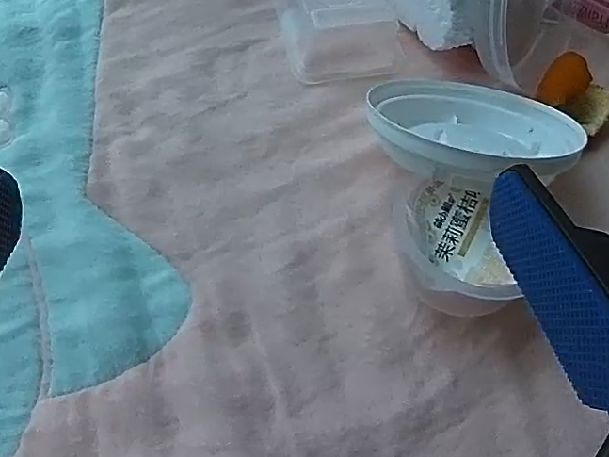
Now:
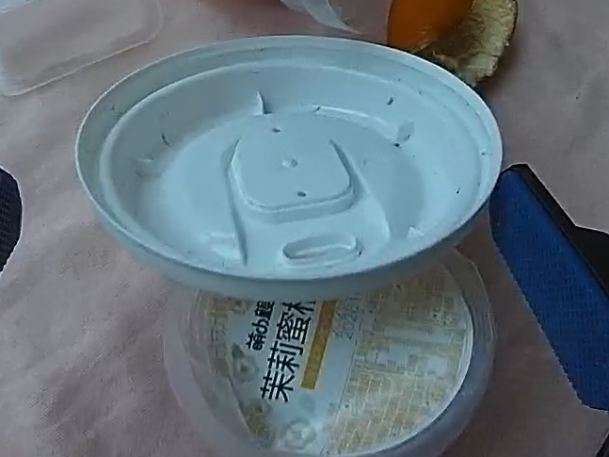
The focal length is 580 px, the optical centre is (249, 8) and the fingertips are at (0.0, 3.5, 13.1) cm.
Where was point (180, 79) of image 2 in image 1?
[411, 94]
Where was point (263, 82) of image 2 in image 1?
[457, 109]
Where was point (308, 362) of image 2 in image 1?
[463, 241]
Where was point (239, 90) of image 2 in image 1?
[444, 110]
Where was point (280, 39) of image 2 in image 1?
[473, 86]
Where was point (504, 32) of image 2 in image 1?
[606, 114]
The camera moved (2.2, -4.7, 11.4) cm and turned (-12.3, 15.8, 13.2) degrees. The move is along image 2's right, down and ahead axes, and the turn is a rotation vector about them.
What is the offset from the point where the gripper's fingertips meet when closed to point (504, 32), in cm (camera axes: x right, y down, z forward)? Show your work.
In image 1: (606, 114)
Lens distortion: large, but it has little effect on this depth
With the camera's turn undone = (606, 114) rotated by (12.3, -15.8, -13.2) degrees = (413, -73)
Disparity in y = -73 - 32 = -105 px
Pixels from centre = -73 - 8 = -81 px
Depth = (focal length * move down - pixels from centre * move ahead) / disparity = (580 * (-4.7) - (-81) * 11.4) / (-105) = (-2726 - (-923.4)) / (-105) = -1802.6 / (-105) = 17.2 cm
Right of the camera: about 8.2 cm
Down from the camera: about 0.8 cm
Offset = (right, down, depth) - fingertips = (8.2, 0.8, 17.2) - (0.0, 3.5, 13.1) = (8.2, -2.7, 4.1) cm
Would the fingertips close on that exact spot? no
